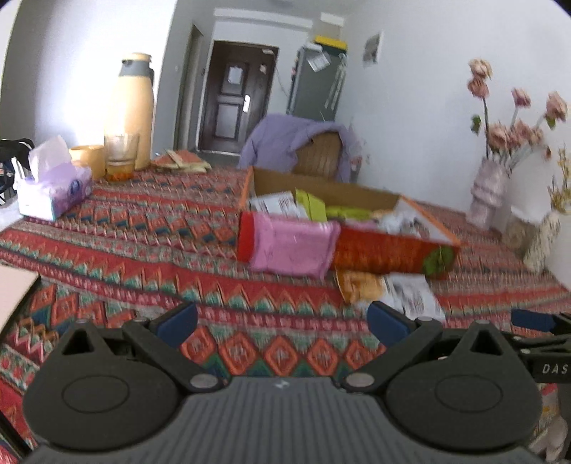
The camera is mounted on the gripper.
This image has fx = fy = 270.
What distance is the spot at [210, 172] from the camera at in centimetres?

Roughly 66.8 centimeters.

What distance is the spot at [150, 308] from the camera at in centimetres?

Close to 22.4 centimeters.

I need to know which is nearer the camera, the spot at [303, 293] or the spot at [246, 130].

The nearer one is the spot at [303, 293].

